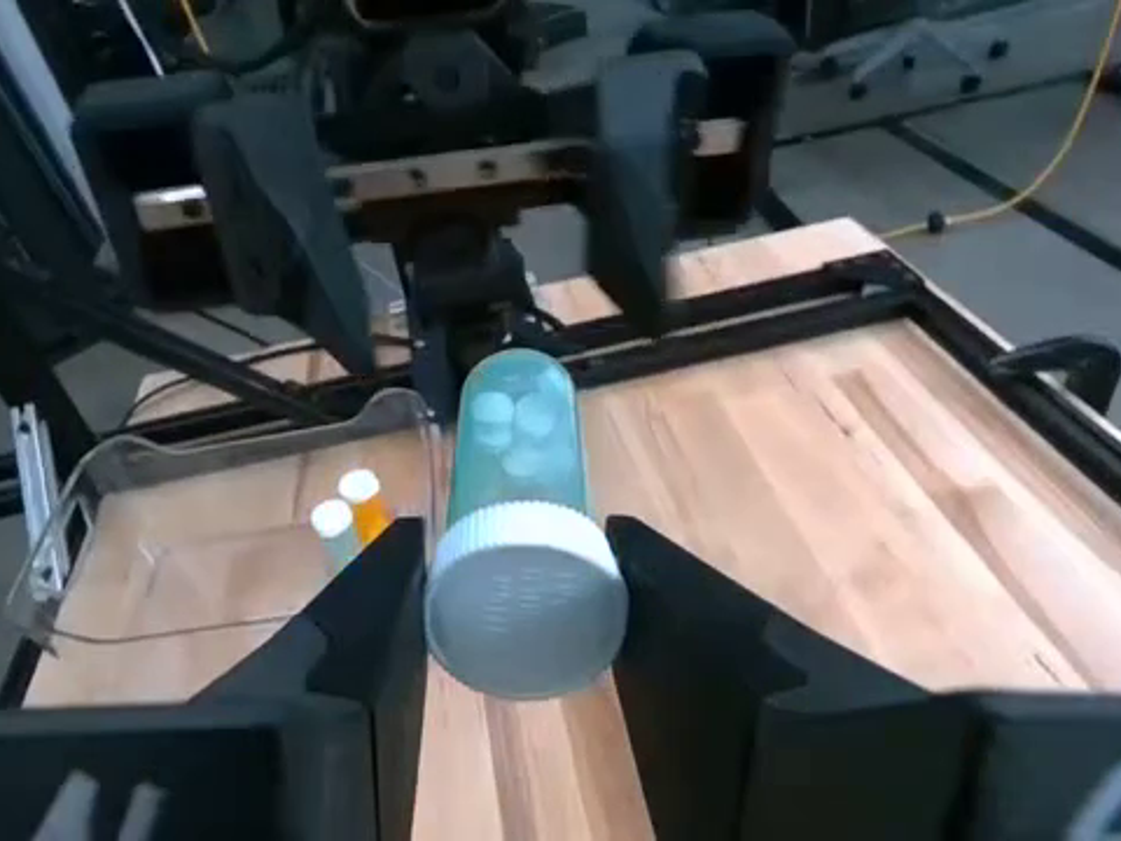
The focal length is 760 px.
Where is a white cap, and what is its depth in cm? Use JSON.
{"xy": [526, 594], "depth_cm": 8.9}
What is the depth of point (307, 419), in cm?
63.5
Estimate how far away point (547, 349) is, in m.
0.676
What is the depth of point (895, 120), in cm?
295.3
